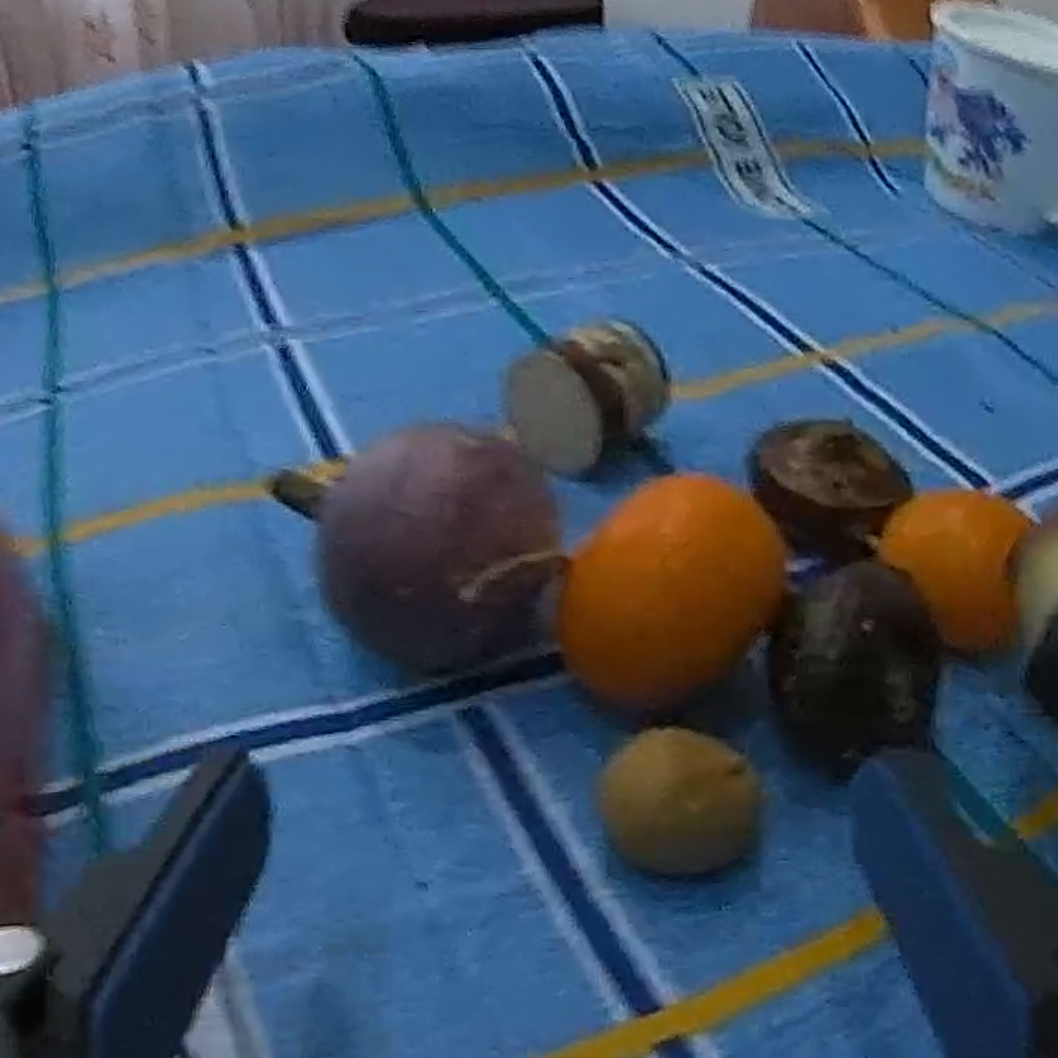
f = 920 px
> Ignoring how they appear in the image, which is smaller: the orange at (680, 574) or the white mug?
The orange.
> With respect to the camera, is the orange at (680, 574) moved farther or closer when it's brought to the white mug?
Farther.
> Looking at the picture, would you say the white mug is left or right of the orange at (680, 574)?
Right.
